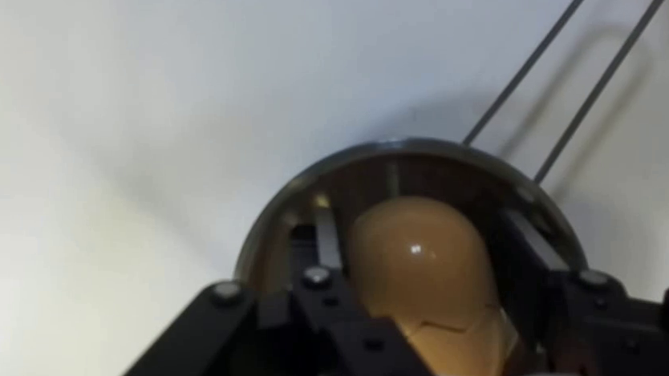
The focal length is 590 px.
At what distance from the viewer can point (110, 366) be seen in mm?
209

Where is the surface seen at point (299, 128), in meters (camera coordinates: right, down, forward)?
(-0.012, -0.019, 0.192)

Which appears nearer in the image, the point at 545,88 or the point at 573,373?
the point at 573,373

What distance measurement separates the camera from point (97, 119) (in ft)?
0.648

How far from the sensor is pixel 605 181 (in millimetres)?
186

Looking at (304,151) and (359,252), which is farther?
(304,151)

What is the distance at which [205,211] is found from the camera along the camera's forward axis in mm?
199

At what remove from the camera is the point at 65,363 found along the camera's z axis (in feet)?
0.691

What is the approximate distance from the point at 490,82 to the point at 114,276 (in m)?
0.143

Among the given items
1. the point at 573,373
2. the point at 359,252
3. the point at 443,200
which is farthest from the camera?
the point at 443,200

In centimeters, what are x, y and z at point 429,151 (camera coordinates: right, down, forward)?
(2.8, -1.1, 17.7)

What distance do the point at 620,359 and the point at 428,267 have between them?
62 mm

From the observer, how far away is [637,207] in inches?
7.32

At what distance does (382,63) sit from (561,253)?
0.078 metres

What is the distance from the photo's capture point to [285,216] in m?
0.183

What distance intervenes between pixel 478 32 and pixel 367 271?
3.26 inches

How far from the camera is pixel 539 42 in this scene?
18.3cm
